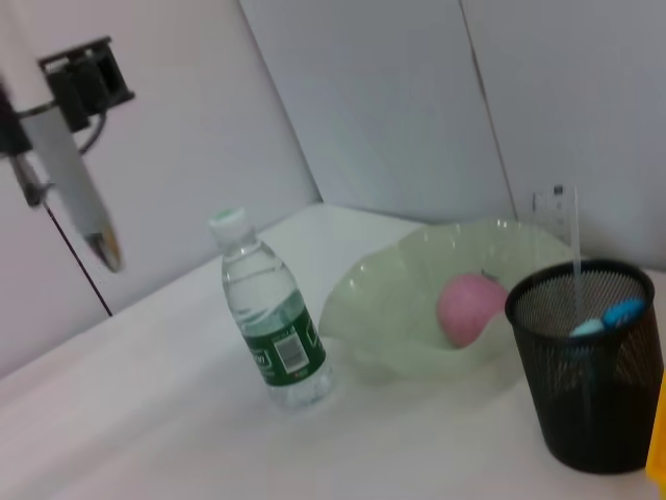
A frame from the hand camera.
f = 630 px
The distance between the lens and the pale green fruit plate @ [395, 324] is 23.5 in.
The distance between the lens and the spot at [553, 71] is 21.2 in.
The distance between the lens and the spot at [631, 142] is 20.1 in.
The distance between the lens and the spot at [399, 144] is 30.1 in.
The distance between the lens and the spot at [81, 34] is 31.9 in.
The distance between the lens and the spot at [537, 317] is 16.0 in.
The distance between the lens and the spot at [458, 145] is 26.7 in.
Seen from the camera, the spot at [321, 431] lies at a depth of 20.1 in.
